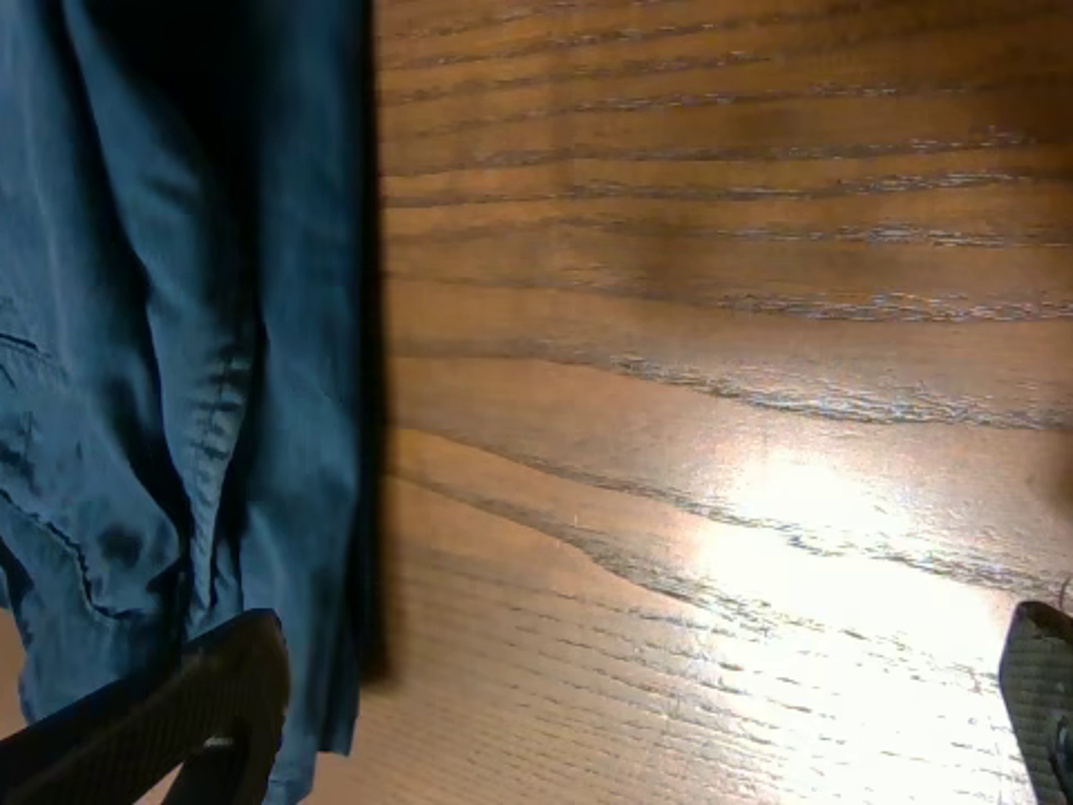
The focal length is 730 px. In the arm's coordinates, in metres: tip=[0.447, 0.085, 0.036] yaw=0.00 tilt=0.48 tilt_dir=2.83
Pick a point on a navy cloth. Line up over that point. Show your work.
Navy cloth: pixel (146, 121)
Going straight down, the gripper lands at: (750, 525)
Gap right in the picture: about -0.143 m
Gap up in the picture: about 0.075 m
Picture right, in the arm's axes = (cos(yaw), sin(yaw)) = (cos(0.00), sin(0.00)) = (1.000, 0.000)
Picture up, in the arm's axes = (-sin(yaw), cos(yaw)) = (0.000, 1.000)
Move = gap right * picture right + gap up * picture up = -0.143 * (1.000, 0.000) + 0.075 * (0.000, 1.000) = (-0.143, 0.075) m
Target = tip + move = (0.447, 0.085) + (-0.143, 0.075) = (0.304, 0.160) m
Length of the move = sqrt((-0.143)^2 + 0.075^2) = 0.161 m
Lined up to begin with (within 0.02 m)? 0.161 >= 0.02, so no
